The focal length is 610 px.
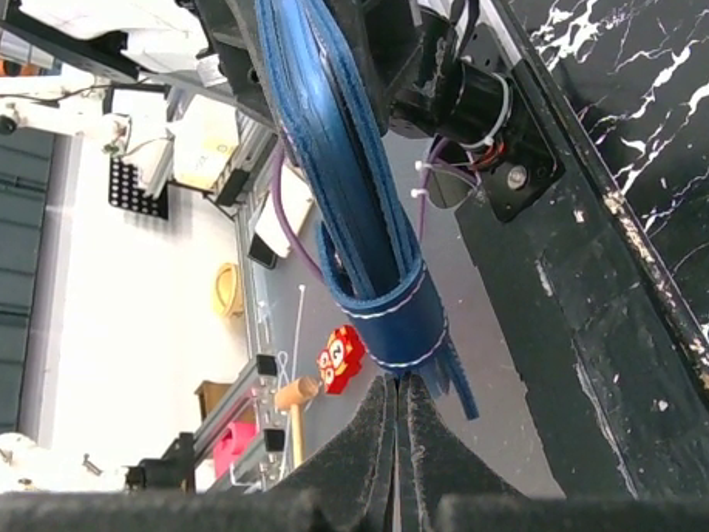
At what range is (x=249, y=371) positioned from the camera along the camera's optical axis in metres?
0.853

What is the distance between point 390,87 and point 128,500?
16.9cm

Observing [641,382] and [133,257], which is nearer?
[641,382]

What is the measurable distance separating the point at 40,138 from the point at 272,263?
240.5 centimetres

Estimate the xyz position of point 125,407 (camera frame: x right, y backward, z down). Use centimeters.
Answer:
(-90.6, -244.9, 56.4)

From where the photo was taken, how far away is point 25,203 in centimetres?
267.9

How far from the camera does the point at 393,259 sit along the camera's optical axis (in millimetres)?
114

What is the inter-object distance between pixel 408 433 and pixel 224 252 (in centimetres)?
299.0

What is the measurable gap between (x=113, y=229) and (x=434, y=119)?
2.614m

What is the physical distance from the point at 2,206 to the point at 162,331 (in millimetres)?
815

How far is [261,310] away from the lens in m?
0.903

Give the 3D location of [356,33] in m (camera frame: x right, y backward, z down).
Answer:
(0.001, -0.150, -0.056)

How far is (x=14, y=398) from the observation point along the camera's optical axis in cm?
230.9

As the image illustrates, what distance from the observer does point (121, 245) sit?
2.799 meters

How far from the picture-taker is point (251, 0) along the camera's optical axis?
154 millimetres

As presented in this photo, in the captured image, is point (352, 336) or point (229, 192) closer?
point (352, 336)

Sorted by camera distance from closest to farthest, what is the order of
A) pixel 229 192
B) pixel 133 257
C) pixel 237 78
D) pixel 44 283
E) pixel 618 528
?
pixel 618 528 → pixel 237 78 → pixel 229 192 → pixel 44 283 → pixel 133 257

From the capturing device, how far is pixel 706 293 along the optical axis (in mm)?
335

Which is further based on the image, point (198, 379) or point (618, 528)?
point (198, 379)

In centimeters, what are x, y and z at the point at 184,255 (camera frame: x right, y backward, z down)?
(-79.0, -291.7, -4.3)

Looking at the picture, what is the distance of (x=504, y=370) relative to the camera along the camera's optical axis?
0.461 meters

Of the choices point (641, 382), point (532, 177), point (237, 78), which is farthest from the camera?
point (532, 177)

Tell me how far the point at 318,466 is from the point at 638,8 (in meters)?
0.445
